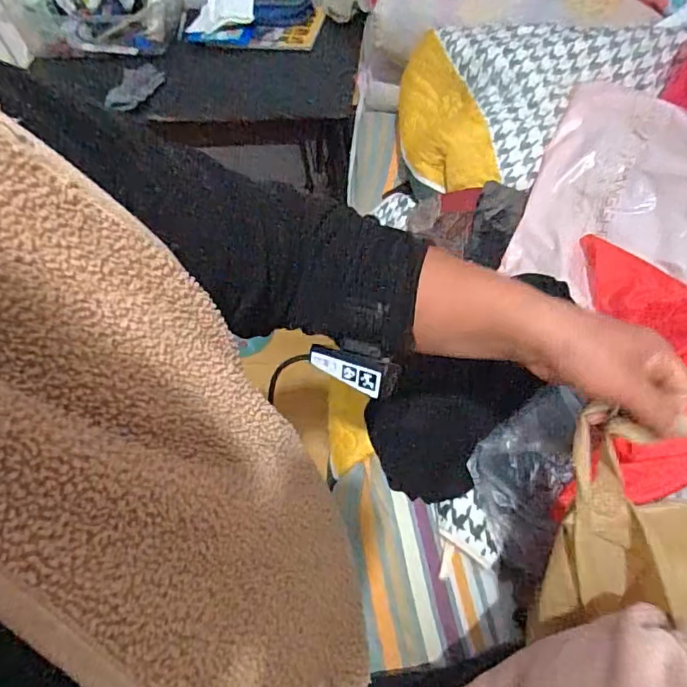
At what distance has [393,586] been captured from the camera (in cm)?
59.7

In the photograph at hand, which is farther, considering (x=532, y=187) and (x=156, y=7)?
(x=156, y=7)

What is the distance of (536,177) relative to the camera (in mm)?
760

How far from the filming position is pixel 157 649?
0.190m

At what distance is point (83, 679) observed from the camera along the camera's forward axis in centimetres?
16.8

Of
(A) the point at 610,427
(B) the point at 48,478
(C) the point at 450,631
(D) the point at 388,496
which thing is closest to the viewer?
(B) the point at 48,478

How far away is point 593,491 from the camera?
377 mm

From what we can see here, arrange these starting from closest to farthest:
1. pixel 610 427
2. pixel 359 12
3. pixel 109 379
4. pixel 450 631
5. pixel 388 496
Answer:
pixel 109 379
pixel 610 427
pixel 450 631
pixel 388 496
pixel 359 12

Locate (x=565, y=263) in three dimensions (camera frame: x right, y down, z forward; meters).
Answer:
(0.299, -0.107, 0.679)

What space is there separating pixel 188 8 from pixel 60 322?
177.6 cm

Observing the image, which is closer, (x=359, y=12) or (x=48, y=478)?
(x=48, y=478)

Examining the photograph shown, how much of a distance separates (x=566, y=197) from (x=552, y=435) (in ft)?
1.193

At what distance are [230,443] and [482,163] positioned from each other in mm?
678

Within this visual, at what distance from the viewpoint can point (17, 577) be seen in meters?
0.158

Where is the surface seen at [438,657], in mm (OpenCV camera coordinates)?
(103, 331, 541)

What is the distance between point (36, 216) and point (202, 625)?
6.22 inches

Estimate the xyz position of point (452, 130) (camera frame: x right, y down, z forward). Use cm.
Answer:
(17.2, -32.7, 80.9)

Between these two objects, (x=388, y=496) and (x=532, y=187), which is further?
(x=532, y=187)

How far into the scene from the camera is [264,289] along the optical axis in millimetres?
424

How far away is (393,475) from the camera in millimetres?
648

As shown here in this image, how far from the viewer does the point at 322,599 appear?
28.7 centimetres

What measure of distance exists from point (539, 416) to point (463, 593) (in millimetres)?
217

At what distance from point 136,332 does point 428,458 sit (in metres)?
0.485
